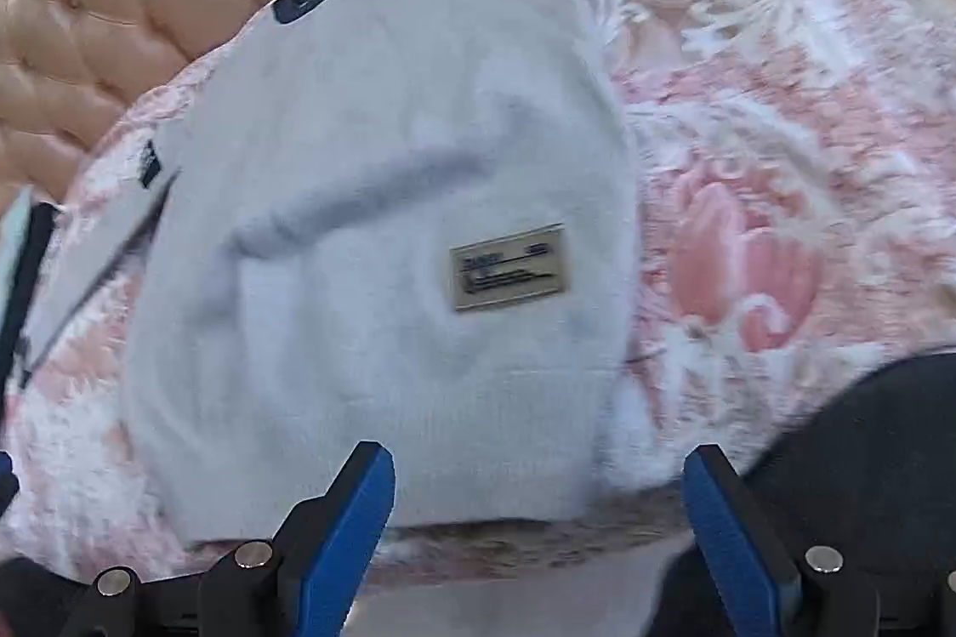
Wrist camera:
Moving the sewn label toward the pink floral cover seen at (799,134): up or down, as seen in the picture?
up
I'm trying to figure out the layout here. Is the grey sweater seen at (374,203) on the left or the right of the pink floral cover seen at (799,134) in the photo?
left
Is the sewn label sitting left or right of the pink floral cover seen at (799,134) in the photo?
left
